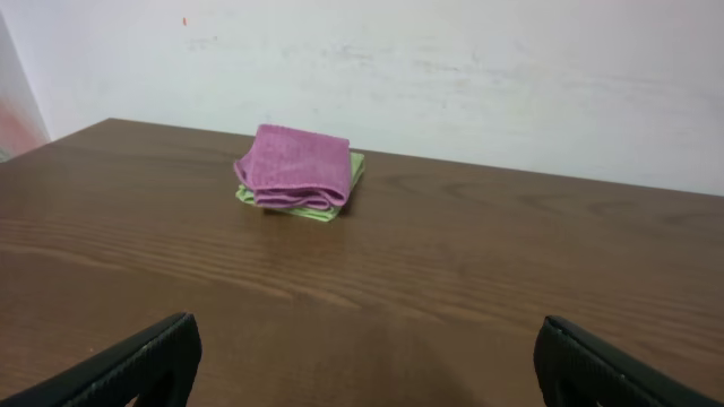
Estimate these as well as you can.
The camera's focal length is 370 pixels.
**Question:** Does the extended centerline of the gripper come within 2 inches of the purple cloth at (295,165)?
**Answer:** No.

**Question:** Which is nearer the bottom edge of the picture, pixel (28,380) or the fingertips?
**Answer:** Pixel (28,380).

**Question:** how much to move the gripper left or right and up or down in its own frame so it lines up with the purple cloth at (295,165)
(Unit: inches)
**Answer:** Left 3.2 inches, down 3.0 inches.

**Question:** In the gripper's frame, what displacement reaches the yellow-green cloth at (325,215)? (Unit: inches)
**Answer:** Left 1.9 inches, down 5.2 inches, forward 12.5 inches.

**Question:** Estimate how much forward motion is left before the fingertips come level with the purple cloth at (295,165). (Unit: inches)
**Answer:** 13.1 inches.

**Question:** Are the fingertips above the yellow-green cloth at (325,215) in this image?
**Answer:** No.

